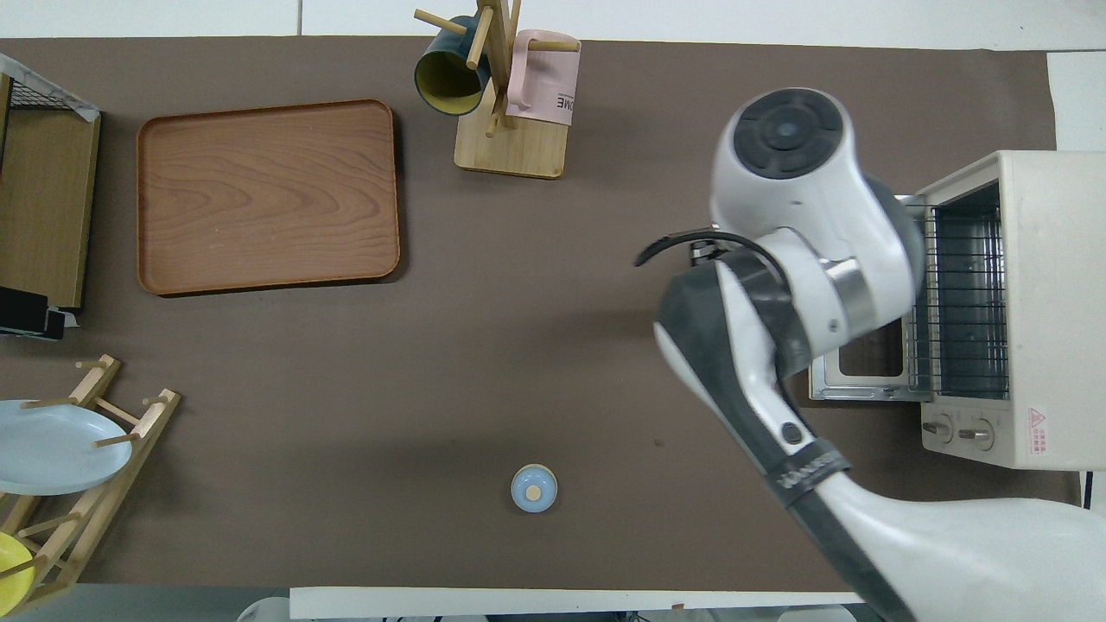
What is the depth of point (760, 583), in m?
0.82
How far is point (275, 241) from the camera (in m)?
0.85
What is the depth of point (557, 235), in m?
0.86
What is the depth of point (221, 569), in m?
0.81
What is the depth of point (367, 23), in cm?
88.7
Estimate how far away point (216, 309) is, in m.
0.85
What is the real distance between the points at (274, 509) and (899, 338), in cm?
90.6
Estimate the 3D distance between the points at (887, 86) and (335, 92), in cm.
82.3
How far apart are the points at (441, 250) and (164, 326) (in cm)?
40.8
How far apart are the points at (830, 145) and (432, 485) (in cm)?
67.5
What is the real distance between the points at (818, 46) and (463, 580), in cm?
93.1
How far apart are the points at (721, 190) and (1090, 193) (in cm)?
52.4
